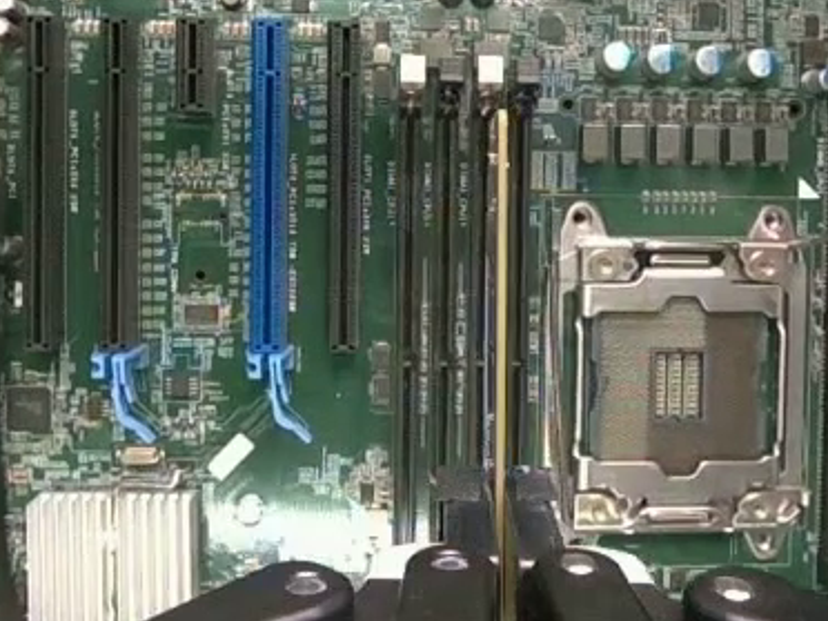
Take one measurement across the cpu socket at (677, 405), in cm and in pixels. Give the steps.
True span ≈ 8.3 cm
Edges: (677, 241), (677, 530)
Span in the image = 530 - 241 = 289 px
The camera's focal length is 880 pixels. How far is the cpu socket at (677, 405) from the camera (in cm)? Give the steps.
Depth = focal length × true span / span in the image = 880 × 8.3 / 289 = 25.3 cm
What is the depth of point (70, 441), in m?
0.244
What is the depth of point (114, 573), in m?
0.238
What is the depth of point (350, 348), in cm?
23.9
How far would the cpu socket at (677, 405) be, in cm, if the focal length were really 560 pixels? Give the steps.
Depth = focal length × true span / span in the image = 560 × 8.3 / 289 = 16.1 cm
